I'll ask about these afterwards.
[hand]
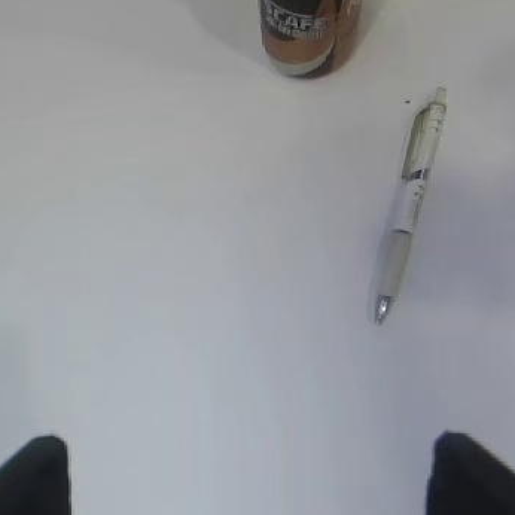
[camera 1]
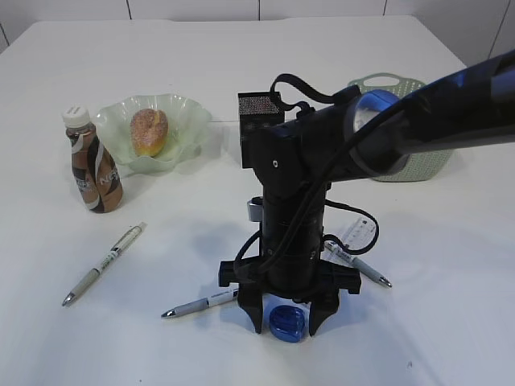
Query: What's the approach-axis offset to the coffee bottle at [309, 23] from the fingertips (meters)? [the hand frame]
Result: Roughly 0.315 m
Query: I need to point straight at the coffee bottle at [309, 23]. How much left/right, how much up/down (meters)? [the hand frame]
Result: 0.035 m to the right, 0.067 m up
